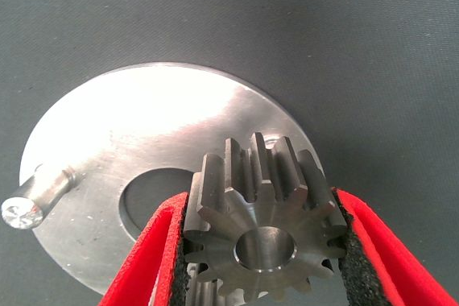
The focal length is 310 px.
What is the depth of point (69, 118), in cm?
12.1
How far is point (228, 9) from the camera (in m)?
0.111
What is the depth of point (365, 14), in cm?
11.1
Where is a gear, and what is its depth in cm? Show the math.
Position in the image: (264, 217)
Edges: (185, 219), (342, 215)
Size in the image = √((342 − 185)² + (219 − 215)²) = 157 px
Actual size ≈ 4.0 cm
Distance from the camera = focal length × actual size / size in the image = 310 × 4.0 / 157 = 7.9 cm
